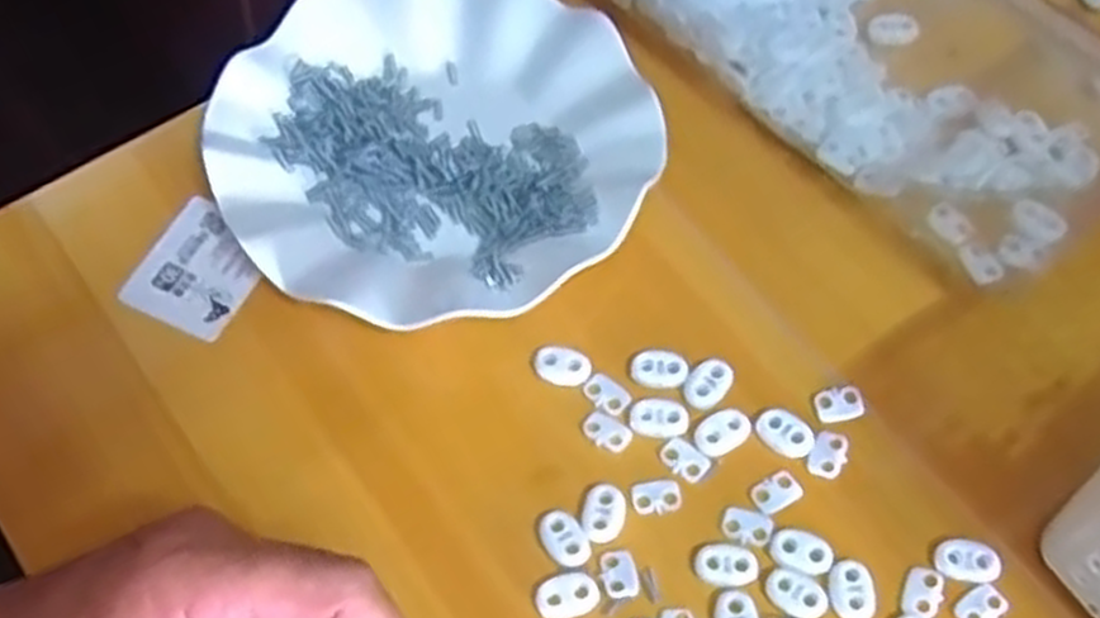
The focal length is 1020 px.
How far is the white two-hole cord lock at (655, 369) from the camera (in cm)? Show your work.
Edges: (629, 369), (689, 369)
True size: about 2.4 cm
Apparent size = 689 - 629 = 60 px
Depth = focal length * true size / apparent size = 1020 * 2.4 / 60 = 40.8 cm
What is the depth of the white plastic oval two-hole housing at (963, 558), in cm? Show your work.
Edges: (933, 552), (1002, 571)
True size: about 2.6 cm
Apparent size = sqrt((1002 - 933)^2 + (571 - 552)^2) = 72 px
Depth = focal length * true size / apparent size = 1020 * 2.6 / 72 = 36.8 cm
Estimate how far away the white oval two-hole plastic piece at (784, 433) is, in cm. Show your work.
Edges: (759, 415), (810, 451)
True size: about 2.4 cm
Apparent size = sqrt((810 - 759)^2 + (451 - 415)^2) = 62 px
Depth = focal length * true size / apparent size = 1020 * 2.4 / 62 = 39.5 cm
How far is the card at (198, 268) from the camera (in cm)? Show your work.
Edges: (213, 202), (133, 308)
True size: about 5.7 cm
Apparent size = sqrt((213 - 133)^2 + (308 - 202)^2) = 133 px
Depth = focal length * true size / apparent size = 1020 * 5.7 / 133 = 43.7 cm
